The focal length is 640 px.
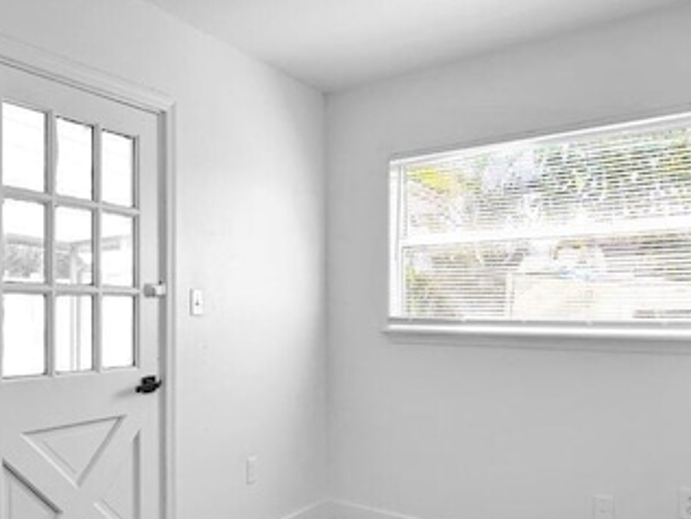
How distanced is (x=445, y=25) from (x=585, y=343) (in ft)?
4.98

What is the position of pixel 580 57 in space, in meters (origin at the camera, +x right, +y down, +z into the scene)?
(0.99, -0.88, 3.17)

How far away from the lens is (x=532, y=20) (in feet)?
9.95

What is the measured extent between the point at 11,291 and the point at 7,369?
26 cm

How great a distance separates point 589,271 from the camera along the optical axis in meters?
3.11

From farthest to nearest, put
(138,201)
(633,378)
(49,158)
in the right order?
1. (633,378)
2. (138,201)
3. (49,158)

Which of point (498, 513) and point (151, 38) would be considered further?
point (498, 513)

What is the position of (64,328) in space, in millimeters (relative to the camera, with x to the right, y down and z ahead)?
(-1012, 245, 2143)

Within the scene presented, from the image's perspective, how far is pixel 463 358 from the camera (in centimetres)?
333

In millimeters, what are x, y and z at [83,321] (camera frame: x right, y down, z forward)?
(-973, 229, 2229)

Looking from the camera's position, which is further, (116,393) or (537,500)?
(537,500)

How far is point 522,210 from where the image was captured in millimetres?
3263

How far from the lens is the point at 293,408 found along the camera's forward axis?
11.2 ft

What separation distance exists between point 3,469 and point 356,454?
2088 millimetres

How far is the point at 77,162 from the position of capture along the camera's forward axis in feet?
7.32

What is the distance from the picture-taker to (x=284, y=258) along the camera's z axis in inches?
134

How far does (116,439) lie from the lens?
233 centimetres

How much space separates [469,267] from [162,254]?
1559 millimetres

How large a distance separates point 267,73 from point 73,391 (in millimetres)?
1934

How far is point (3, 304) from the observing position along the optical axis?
191 cm

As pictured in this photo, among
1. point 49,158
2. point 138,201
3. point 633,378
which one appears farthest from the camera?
point 633,378

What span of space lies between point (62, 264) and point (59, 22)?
86 cm

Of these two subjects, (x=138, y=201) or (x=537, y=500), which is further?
(x=537, y=500)
